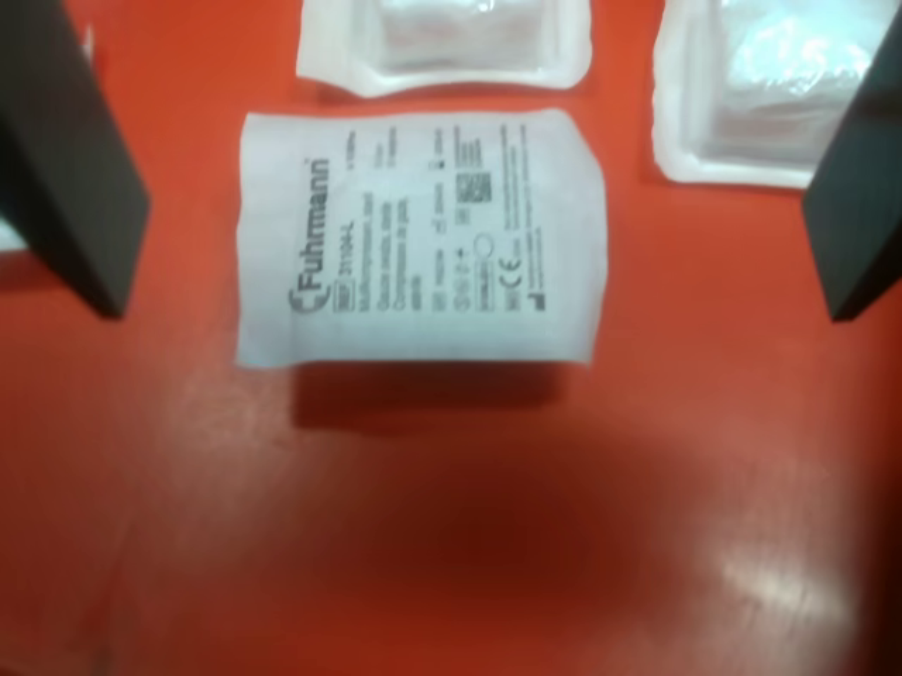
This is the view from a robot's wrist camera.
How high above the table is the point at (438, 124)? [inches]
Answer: Its height is 1.1in.
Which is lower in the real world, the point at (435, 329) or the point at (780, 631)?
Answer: The point at (780, 631) is lower.
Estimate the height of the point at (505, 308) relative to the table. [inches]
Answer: Its height is 1.1in.
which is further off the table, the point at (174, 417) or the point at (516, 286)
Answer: It's the point at (516, 286).
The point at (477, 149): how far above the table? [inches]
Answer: Its height is 1.1in.
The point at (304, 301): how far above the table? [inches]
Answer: Its height is 1.2in.
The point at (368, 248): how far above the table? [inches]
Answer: It's 1.2in up.
